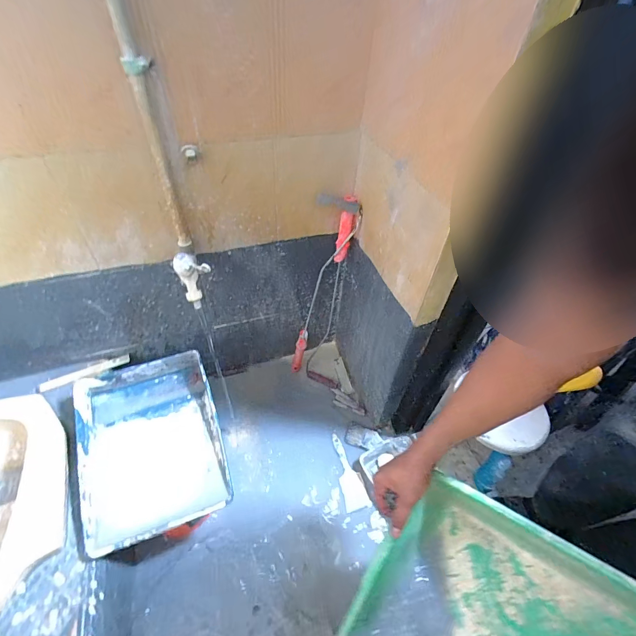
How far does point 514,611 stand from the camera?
508mm

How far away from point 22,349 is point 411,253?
931mm

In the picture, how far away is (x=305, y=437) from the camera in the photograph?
102.1cm

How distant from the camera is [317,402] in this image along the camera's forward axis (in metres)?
1.107

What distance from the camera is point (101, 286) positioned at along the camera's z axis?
0.777 meters

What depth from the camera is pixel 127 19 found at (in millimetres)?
514

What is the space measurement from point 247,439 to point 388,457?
0.412 meters

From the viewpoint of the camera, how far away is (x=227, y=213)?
774 millimetres

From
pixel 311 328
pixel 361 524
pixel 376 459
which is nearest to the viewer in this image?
pixel 361 524

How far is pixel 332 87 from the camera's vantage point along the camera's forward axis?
2.410 feet

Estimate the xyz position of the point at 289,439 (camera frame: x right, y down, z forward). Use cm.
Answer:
(-8.4, 36.3, 101.4)

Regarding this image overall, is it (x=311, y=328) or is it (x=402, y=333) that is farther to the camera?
(x=311, y=328)

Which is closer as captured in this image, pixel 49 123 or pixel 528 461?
pixel 49 123

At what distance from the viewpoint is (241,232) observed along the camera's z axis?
31.66 inches

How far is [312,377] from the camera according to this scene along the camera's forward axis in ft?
3.807

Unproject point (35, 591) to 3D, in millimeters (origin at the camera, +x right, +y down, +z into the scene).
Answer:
(-503, 486, 604)

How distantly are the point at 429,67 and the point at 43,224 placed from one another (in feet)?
2.490

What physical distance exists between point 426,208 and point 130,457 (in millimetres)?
806

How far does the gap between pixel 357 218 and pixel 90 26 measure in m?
0.567

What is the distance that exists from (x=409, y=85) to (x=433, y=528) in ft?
2.578

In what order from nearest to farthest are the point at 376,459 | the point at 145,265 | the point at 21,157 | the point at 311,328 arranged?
the point at 21,157 < the point at 145,265 < the point at 376,459 < the point at 311,328

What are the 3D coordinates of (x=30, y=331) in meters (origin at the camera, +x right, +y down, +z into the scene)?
(-0.673, 0.033, 0.795)

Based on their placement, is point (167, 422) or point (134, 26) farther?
point (167, 422)
